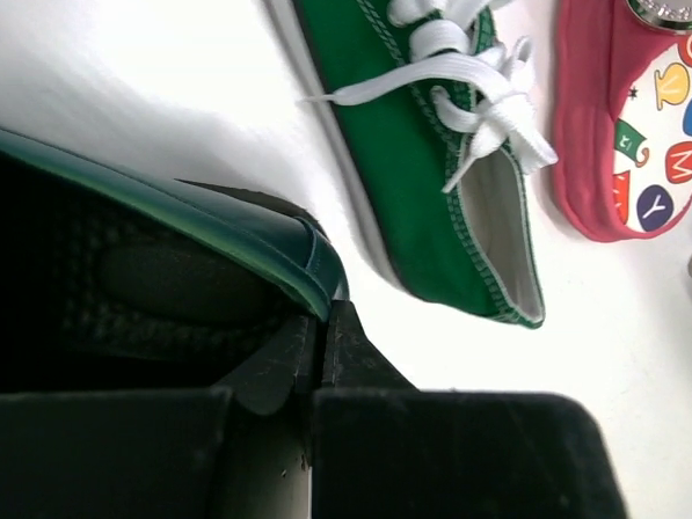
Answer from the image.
What's the camera depth reading for the point at [613, 42] in m? Return JSON. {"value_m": 0.212}
What's the camera depth reading for the point at [612, 137] in m? Return JSON. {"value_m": 0.228}
What's the camera depth reading for the point at [319, 144] in m? Return JSON. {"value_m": 0.221}
What's the camera depth reading for the point at [246, 116] in m? Return JSON. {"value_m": 0.209}
What's the camera depth reading for the point at [668, 330] in m? Return JSON. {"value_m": 0.332}
What's the camera depth reading for the point at [567, 375] in m? Return JSON. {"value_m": 0.314}
